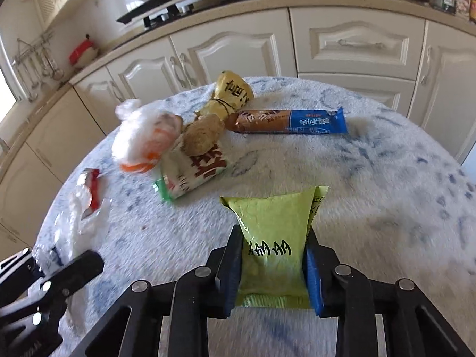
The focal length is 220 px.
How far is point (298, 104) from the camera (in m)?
0.217
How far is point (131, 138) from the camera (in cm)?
10.9
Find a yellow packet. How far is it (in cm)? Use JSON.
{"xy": [233, 91], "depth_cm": 22.0}
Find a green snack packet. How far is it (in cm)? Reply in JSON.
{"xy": [275, 225], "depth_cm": 9.9}
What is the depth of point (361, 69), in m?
0.550
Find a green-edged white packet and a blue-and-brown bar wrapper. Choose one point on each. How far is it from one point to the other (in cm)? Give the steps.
Green-edged white packet: pixel (193, 173), depth ≈ 16.6 cm
Blue-and-brown bar wrapper: pixel (289, 122), depth ≈ 18.5 cm
Offset in the image plane ≈ 9.1 cm
Depth offset = 18.5 - 16.6 = 1.9 cm
Straight-line distance = sqrt(offset in the image plane^2 + depth offset^2) = sqrt(9.1^2 + 1.9^2) = 9.3 cm
